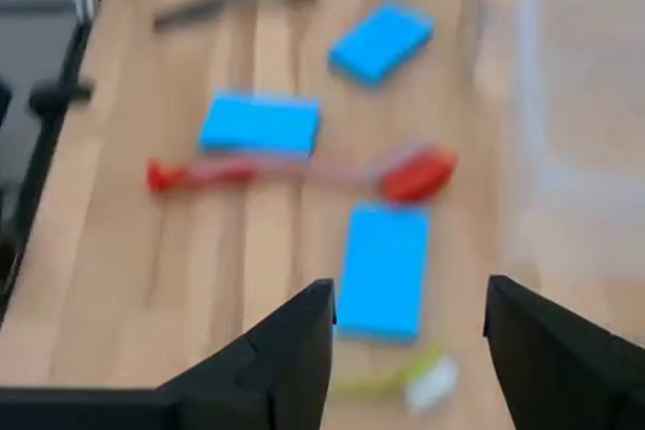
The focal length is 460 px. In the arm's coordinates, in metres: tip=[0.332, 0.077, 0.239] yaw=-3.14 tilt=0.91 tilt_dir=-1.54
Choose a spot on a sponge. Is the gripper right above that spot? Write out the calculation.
Sponge: at (382, 267)
Going straight down, the gripper lands at: (389, 426)
Gap right in the image ≈ -0.003 m
Gap up in the image ≈ 0.111 m
Image right, in the arm's axes = (cos(yaw), sin(yaw)) = (cos(-3.14), sin(-3.14)) = (-1.000, -0.002)
Image up, in the arm's axes = (-sin(yaw), cos(yaw)) = (0.002, -1.000)
Move = gap right × image right + gap up × image up = -0.003 × (-1.000, -0.002) + 0.111 × (0.002, -1.000) = (0.003, -0.111) m
New position = tip + move = (0.332, 0.077) + (0.003, -0.111) = (0.335, -0.034) m
Distance to move = √(0.003² + (-0.111)²) = 0.111 m
Lined up (within 0.02 m)? 0.111 ≥ 0.02, so no
